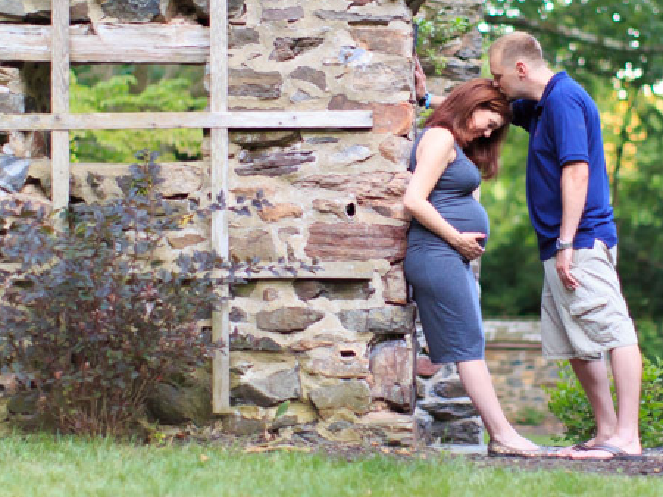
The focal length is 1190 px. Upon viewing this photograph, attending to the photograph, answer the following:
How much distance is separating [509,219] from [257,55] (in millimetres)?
13778

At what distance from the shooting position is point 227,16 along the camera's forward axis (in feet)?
18.8

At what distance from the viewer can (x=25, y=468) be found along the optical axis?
14.5 feet

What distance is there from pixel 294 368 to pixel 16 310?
51.7 inches

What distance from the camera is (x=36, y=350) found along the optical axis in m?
5.35

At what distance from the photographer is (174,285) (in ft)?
17.7

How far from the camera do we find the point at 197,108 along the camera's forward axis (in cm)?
1264

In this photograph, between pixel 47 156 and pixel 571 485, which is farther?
pixel 47 156

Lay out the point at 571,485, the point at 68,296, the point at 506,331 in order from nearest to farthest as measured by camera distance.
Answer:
the point at 571,485
the point at 68,296
the point at 506,331

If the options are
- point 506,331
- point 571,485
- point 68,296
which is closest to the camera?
point 571,485

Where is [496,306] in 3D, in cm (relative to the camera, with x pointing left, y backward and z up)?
(-232, -1667, -82)

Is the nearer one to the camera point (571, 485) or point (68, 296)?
point (571, 485)

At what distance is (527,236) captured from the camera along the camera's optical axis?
17.3 m

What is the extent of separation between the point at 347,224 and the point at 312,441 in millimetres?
1041

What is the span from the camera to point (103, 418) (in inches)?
214

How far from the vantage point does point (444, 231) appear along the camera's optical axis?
5254 mm

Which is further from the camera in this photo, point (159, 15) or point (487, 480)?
point (159, 15)

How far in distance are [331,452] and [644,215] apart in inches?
471

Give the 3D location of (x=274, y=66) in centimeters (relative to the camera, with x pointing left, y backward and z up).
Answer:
(28, -576, 88)

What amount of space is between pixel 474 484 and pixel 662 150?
12.6 meters

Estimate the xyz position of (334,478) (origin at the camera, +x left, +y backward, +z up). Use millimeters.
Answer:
(-12, -4253, -815)

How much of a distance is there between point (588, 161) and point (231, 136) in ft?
5.73

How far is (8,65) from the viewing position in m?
5.99
